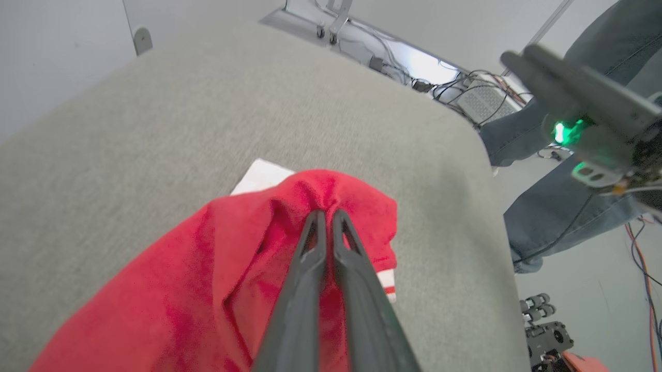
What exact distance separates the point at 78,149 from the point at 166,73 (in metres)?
0.128

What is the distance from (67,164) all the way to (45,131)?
0.046 m

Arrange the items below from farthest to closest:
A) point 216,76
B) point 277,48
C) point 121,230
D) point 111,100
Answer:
point 277,48 → point 216,76 → point 111,100 → point 121,230

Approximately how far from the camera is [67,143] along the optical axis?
0.197 m

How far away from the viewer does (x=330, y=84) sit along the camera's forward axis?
1.170 ft

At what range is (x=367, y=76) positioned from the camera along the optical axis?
1.342 ft

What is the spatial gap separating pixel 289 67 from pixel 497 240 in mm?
340

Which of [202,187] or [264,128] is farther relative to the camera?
[264,128]

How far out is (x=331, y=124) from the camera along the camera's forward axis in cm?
29.5

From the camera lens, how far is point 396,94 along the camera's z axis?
1.296ft

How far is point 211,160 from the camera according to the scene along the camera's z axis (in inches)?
8.58

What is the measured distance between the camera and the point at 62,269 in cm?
14.5

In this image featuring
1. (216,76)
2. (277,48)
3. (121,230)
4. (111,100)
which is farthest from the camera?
(277,48)

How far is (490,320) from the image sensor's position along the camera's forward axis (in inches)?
8.59

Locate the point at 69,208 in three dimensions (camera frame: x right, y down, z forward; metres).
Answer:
(-0.177, 0.020, 0.167)

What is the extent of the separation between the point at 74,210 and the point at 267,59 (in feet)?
0.918

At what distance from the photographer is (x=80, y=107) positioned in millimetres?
222

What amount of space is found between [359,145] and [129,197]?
8.31 inches

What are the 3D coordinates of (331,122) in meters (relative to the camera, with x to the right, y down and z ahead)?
(0.003, -0.066, 0.297)

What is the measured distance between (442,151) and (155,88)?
342 millimetres

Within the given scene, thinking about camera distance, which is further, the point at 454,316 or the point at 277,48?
the point at 277,48

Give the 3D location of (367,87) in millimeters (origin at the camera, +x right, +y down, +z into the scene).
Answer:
(58, -138, 383)
